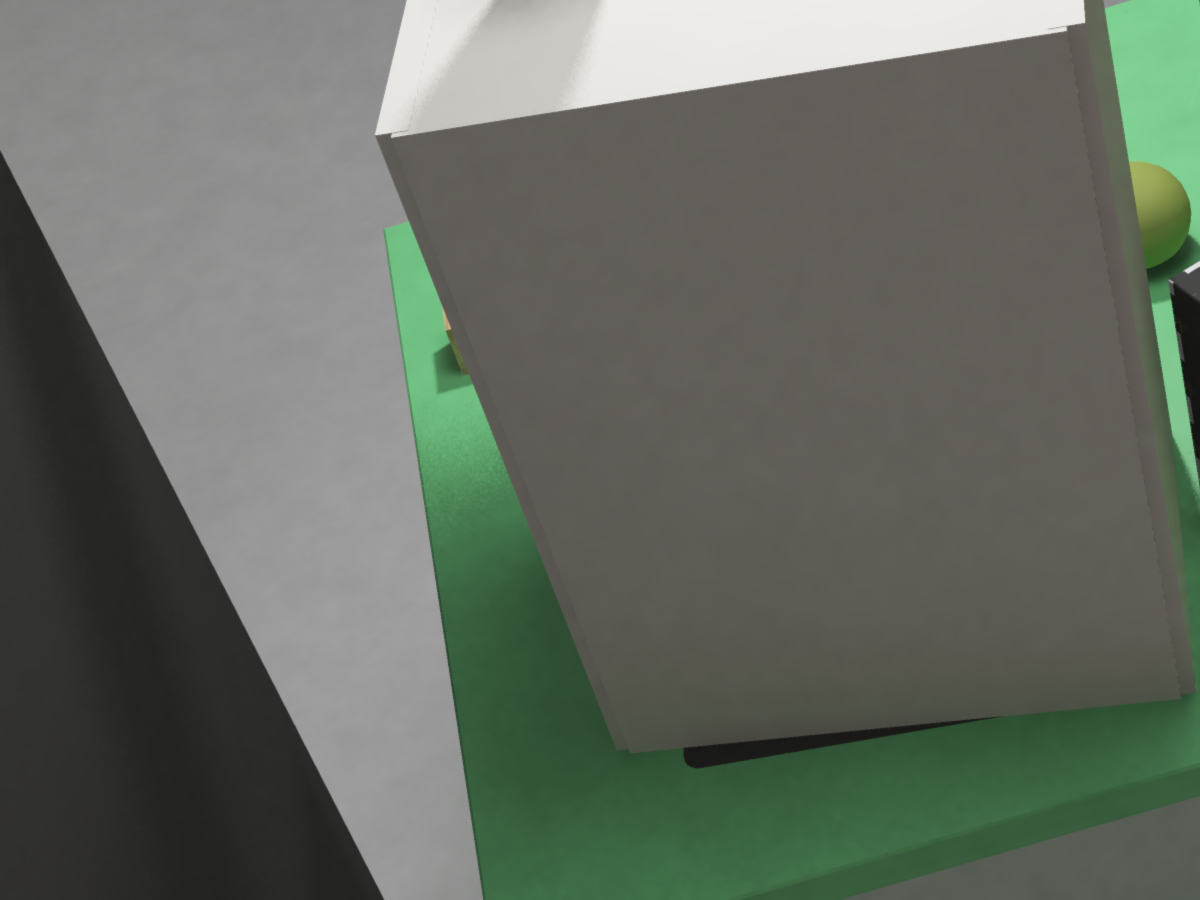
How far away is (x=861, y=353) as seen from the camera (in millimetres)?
1447

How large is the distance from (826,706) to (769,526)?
0.524ft

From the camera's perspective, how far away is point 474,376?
1488mm

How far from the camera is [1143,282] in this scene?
1609 mm

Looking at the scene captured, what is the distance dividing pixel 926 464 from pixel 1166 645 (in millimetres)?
204

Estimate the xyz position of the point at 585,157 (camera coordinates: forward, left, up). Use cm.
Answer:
(137.0, 0.7, 14.8)

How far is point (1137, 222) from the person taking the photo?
163.4 centimetres

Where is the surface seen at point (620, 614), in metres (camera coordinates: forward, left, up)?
(1.609, -0.012, -0.098)

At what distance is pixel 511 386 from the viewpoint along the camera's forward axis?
1486 millimetres

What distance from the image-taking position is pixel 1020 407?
4.803ft

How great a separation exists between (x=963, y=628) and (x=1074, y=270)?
28.1cm

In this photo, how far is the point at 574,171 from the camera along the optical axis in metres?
1.377

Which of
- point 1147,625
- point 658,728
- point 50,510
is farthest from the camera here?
point 50,510

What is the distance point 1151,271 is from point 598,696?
1.726ft

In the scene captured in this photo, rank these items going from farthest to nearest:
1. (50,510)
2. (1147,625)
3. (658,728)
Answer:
(50,510) > (658,728) > (1147,625)

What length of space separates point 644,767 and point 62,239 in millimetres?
2344

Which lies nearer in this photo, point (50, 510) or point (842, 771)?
point (842, 771)

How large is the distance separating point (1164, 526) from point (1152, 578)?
0.039m

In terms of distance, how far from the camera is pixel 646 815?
1659 millimetres

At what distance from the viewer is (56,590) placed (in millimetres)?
1867

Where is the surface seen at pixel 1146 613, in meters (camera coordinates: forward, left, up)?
(1.569, -0.316, -0.095)

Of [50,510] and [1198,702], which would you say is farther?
[50,510]
